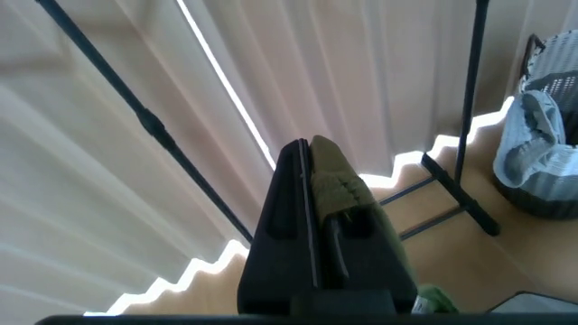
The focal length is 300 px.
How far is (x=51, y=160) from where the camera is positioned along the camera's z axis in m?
0.761

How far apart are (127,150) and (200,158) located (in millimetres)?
195

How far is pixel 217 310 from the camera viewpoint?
3.784 ft

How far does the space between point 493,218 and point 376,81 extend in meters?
0.636

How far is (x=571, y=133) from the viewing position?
100.9cm

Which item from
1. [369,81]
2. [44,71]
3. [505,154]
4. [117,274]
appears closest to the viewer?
[44,71]

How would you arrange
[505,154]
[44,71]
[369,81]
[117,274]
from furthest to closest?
[117,274]
[369,81]
[505,154]
[44,71]

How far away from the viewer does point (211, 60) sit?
685 millimetres

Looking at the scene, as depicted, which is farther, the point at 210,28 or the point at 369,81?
the point at 369,81

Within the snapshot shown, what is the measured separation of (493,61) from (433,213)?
22.97 inches

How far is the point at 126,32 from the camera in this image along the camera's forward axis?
630 mm

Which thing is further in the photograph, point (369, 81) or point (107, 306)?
point (107, 306)

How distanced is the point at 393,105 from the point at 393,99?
2.5 centimetres

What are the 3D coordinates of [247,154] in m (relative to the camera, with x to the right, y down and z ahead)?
(-0.122, -0.019, 0.937)

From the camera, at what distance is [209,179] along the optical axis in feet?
3.110

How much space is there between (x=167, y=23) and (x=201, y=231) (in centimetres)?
75.9

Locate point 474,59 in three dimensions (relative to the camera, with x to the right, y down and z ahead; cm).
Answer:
(44.9, -24.1, 69.5)

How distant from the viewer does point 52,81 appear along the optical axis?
0.626 meters

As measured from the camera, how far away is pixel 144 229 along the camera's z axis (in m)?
1.048

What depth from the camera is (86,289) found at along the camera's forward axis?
1.147 meters

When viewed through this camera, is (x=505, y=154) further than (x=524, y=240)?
No

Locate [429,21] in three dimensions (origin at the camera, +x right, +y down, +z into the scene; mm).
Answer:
(407, -394, 830)

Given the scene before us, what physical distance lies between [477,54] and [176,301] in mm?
1356
